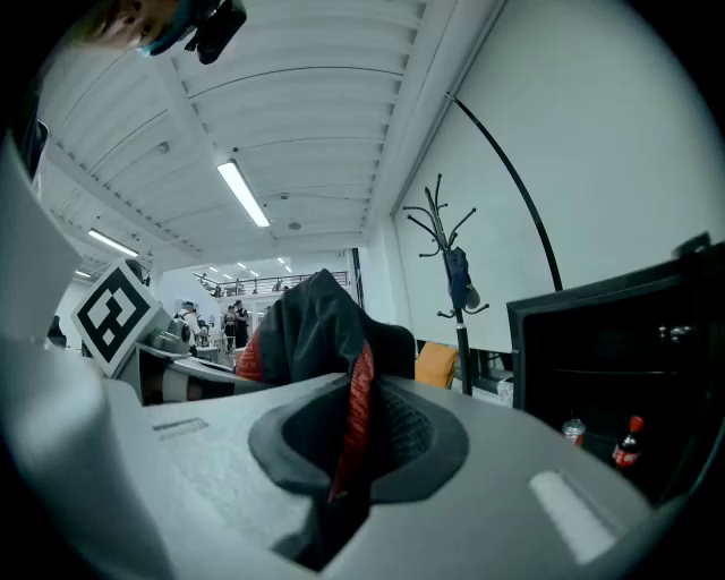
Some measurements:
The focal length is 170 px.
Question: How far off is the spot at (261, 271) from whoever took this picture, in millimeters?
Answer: 4252 mm.

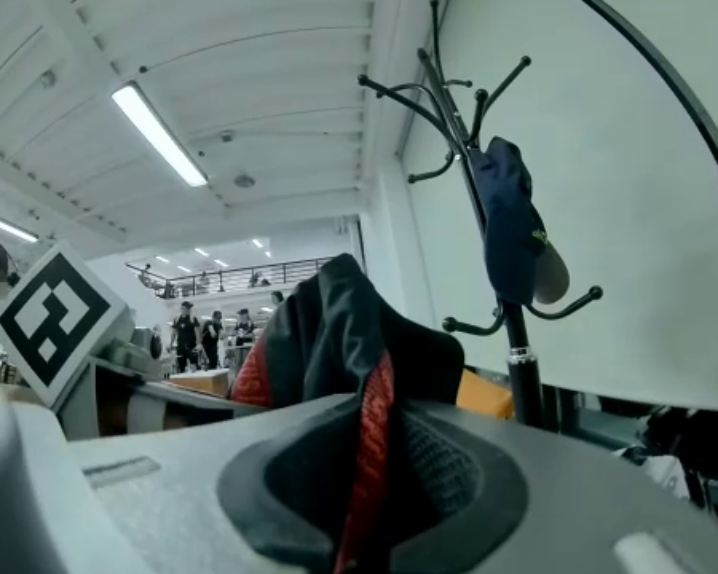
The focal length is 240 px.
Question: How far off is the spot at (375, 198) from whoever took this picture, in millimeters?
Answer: 2520 mm.

